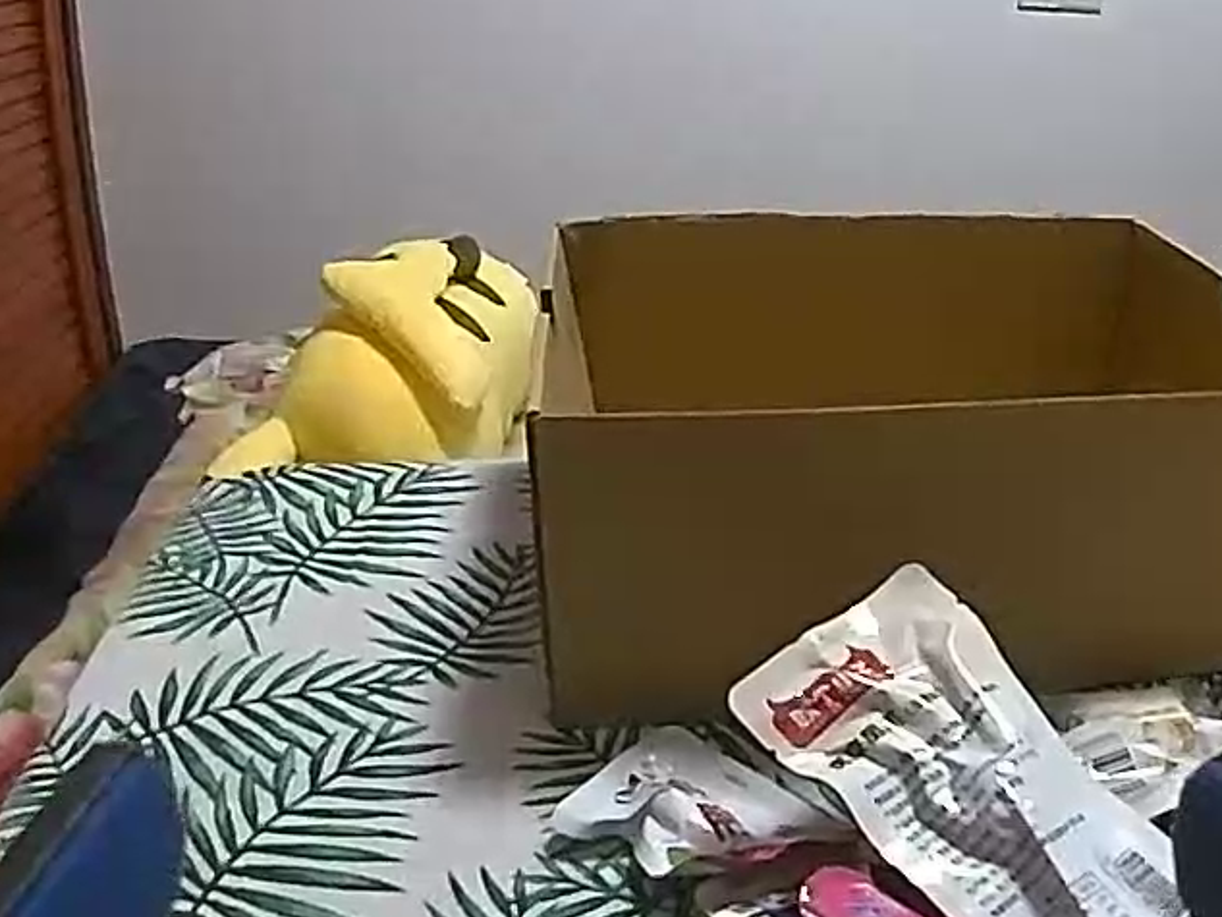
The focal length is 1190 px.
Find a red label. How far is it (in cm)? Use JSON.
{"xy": [861, 672], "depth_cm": 33.6}
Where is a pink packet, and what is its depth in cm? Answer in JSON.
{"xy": [850, 908], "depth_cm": 28.1}
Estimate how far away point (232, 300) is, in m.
2.264
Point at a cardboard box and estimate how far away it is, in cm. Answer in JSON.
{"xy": [1064, 419], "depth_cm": 37.4}
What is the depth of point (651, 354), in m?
0.603
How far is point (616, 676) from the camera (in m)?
0.406
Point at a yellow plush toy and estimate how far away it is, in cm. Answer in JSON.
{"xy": [421, 350], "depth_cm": 106.9}
